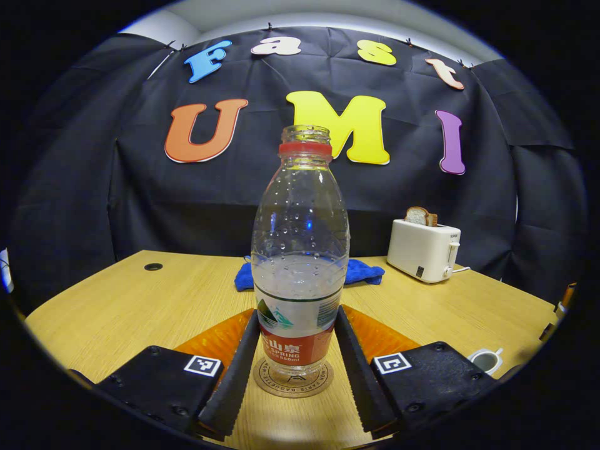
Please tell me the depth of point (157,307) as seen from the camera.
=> 23.7 cm.
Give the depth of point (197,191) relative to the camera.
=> 51.1 cm.
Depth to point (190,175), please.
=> 50.5 cm.
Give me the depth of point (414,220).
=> 46.8 cm.
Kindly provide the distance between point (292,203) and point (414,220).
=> 48.3 cm.
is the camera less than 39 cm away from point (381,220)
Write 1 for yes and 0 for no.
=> 0
